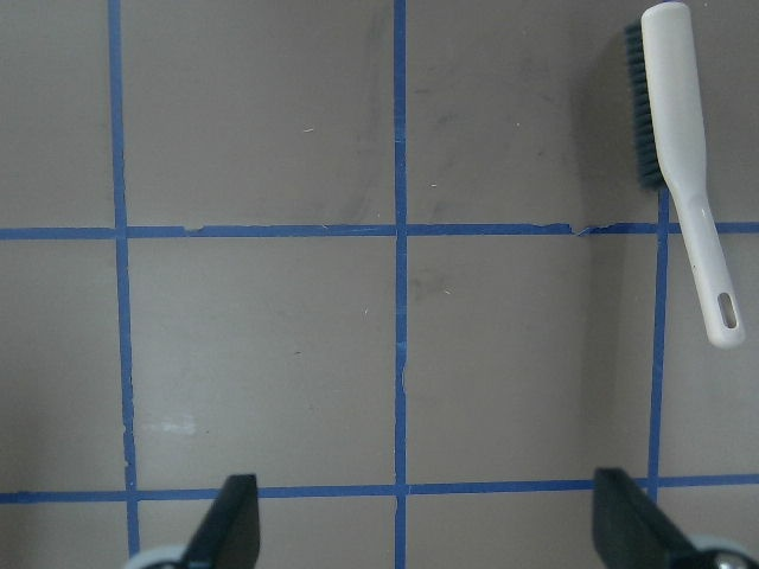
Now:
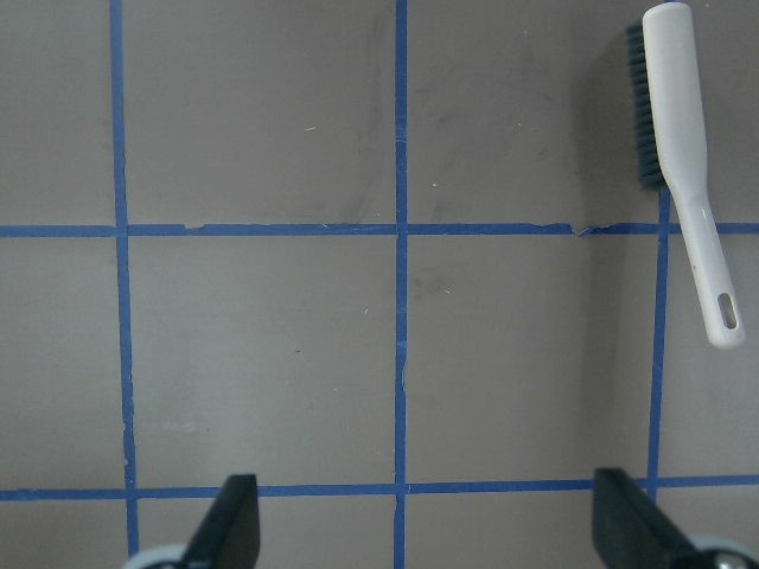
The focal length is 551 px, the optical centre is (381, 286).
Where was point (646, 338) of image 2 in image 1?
[646, 338]
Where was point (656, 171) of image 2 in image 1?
[655, 170]
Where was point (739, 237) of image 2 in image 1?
[739, 237]
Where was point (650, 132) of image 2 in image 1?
[649, 131]
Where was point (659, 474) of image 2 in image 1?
[660, 474]
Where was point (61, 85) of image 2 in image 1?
[59, 88]
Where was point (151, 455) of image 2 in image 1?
[151, 457]
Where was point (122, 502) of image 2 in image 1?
[123, 503]
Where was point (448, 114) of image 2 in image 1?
[447, 114]
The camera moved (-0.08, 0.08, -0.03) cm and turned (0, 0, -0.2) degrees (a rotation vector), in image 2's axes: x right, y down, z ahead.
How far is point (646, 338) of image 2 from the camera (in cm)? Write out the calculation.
Same point in image 1: (646, 338)
Lens distortion: small
Without the rotation = (646, 338) rotated by (0, 0, 0.2) degrees = (646, 339)
Parallax in y = 339 - 338 = 1 px, too small to triangulate
Depth ≈ 50.5 cm
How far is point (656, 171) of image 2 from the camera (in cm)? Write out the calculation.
Same point in image 1: (655, 170)
Lens distortion: small
Without the rotation = (655, 170) rotated by (0, 0, 0.2) degrees = (655, 171)
Parallax in x = 655 - 656 = -1 px, too small to triangulate
Depth ≈ 48.3 cm
